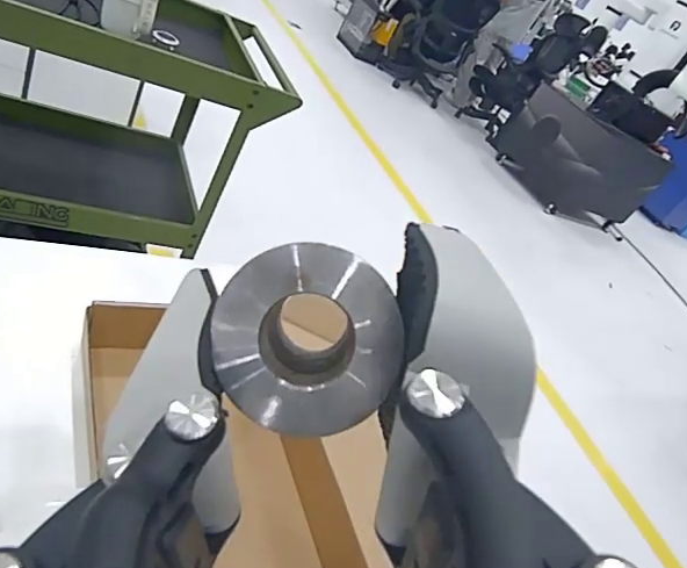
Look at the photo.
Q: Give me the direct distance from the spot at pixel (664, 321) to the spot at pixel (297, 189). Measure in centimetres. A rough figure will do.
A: about 256 cm
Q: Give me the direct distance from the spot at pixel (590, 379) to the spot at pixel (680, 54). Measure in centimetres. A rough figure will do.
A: about 291 cm
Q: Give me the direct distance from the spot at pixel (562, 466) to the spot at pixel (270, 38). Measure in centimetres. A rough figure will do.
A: about 320 cm
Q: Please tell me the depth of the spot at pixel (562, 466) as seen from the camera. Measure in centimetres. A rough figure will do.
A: about 185 cm
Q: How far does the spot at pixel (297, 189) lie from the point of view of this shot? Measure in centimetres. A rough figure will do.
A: about 236 cm
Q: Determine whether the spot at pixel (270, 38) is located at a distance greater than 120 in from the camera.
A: yes
